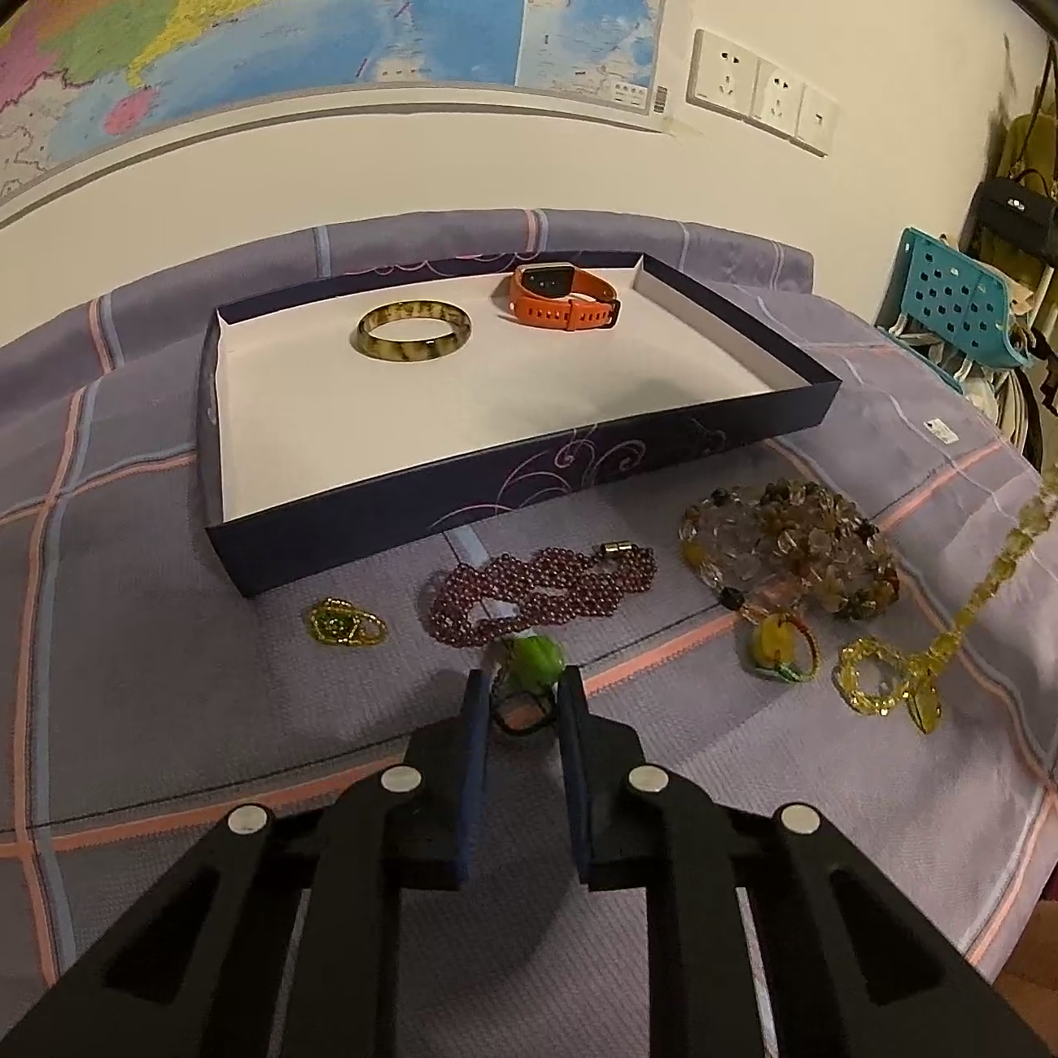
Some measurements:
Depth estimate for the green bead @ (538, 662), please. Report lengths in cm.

12.7 centimetres

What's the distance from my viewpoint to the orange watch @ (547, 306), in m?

0.257 metres

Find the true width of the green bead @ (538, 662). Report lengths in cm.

1.5 centimetres

